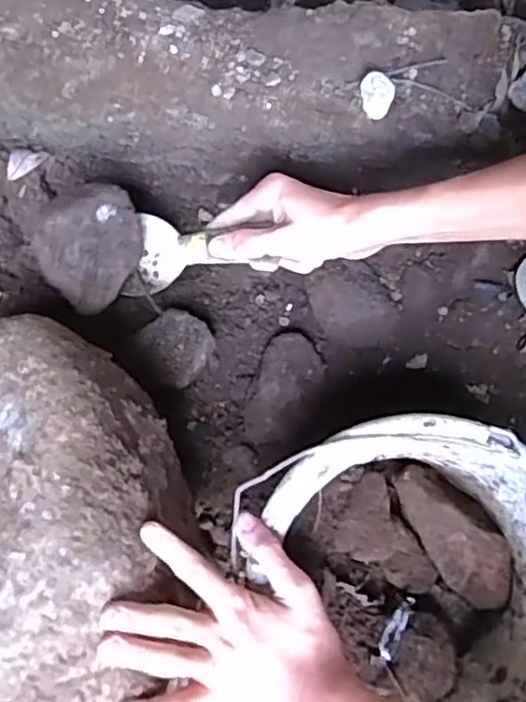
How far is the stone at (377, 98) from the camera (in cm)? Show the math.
Opposite edges: (376, 71), (376, 120)
Physical size ≈ 4.1 cm
Size in pixels = 120 − 71 = 49 px
Focal length ≈ 670 px
Distance from the camera = focal length × physical size ÷ size in pixels = 670 × 4.1 ÷ 49 = 56.1 cm
